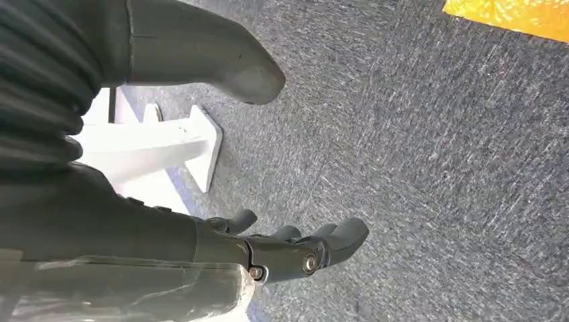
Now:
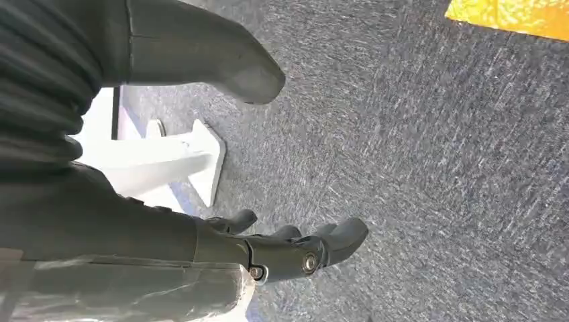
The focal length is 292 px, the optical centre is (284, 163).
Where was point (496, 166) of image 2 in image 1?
[484, 162]
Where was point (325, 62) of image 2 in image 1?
[323, 52]
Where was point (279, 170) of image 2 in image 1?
[274, 159]
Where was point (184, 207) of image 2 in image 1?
[180, 193]
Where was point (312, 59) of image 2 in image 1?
[310, 48]
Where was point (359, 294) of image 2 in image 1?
[347, 281]
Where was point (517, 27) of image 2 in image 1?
[512, 25]
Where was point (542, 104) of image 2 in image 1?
[531, 103]
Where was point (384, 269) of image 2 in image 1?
[373, 258]
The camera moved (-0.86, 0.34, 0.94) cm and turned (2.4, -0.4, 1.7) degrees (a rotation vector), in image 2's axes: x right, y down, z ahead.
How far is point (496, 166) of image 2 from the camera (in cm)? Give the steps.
Same point in image 1: (484, 162)
Lens distortion: small
With the camera's turn undone = (484, 162) rotated by (-2.4, 0.4, -1.7) degrees = (487, 168)
Parallax in x = 487 − 496 = -9 px, too small to triangulate
Depth by eye ≈ 46.9 cm
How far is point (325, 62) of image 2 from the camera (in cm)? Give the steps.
Same point in image 1: (323, 52)
Lens distortion: small
With the camera's turn undone = (323, 52) rotated by (-2.4, 0.4, -1.7) degrees = (321, 65)
Parallax in x = 321 − 325 = -4 px, too small to triangulate
Depth by eye ≈ 69.9 cm
